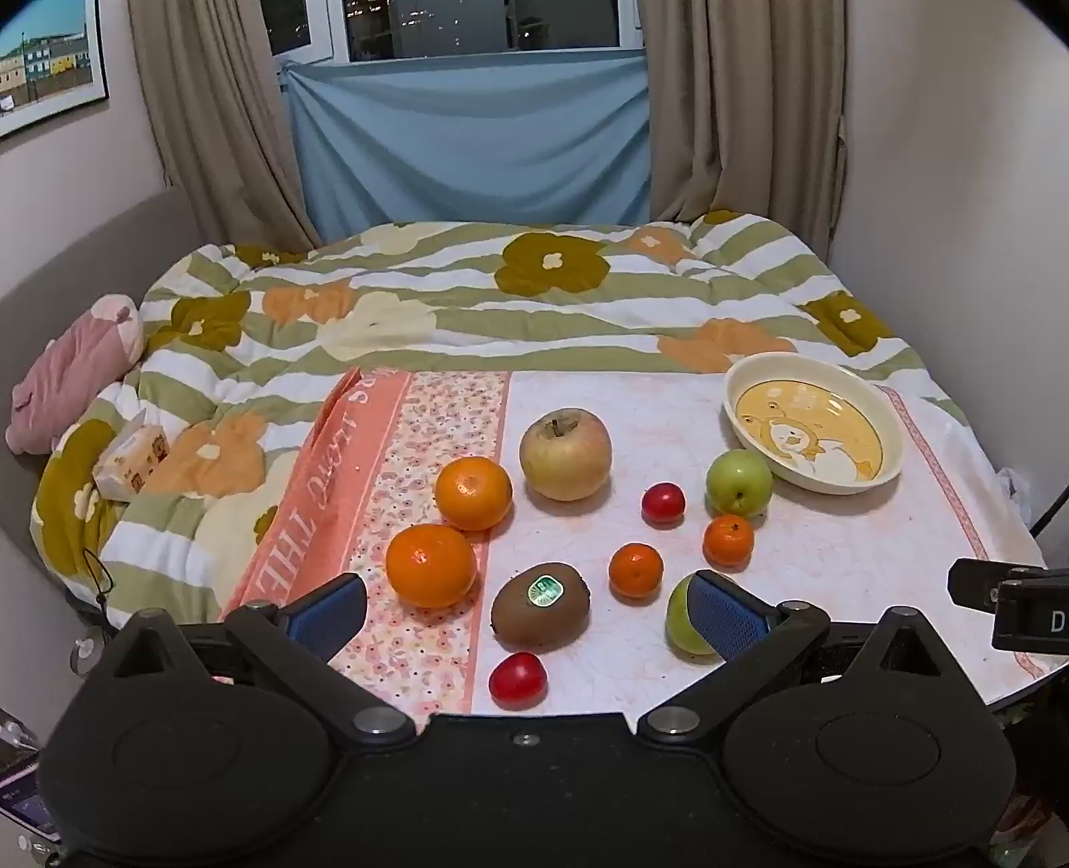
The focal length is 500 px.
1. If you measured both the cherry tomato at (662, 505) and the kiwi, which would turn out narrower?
cherry tomato
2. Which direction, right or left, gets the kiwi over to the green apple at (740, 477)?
right
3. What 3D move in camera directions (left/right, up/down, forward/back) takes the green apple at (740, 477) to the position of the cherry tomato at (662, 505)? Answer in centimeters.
left: 5.8; down: 2.1; forward: 1.6
